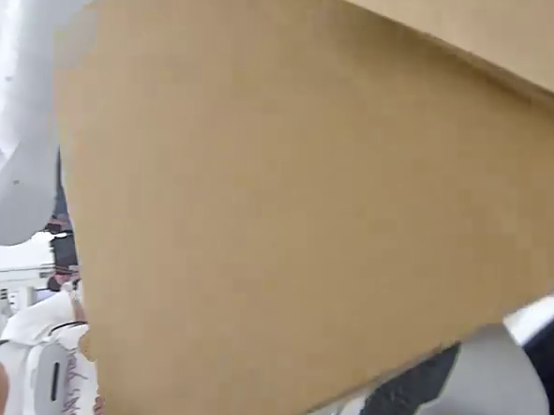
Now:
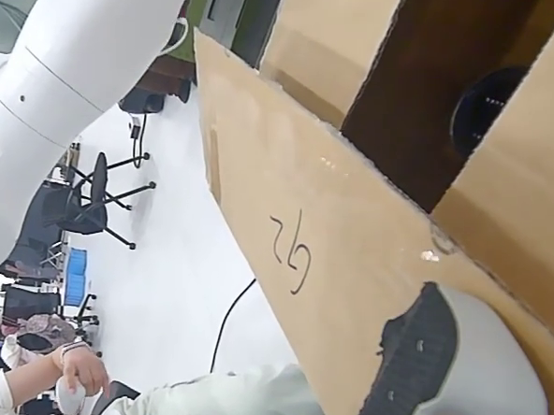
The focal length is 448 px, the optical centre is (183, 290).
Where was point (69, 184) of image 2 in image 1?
hidden
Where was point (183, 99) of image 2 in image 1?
out of view
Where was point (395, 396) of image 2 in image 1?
on the gripper
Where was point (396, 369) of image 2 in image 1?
on the gripper
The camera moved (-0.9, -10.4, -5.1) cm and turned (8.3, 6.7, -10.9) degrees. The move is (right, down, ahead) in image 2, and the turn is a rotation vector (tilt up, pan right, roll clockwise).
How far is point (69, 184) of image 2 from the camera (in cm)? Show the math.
In image 1: hidden, so can't triangulate
Depth ≈ 320.0 cm
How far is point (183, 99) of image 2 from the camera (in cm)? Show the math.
In image 1: out of view, so can't triangulate
Depth ≈ 277.8 cm
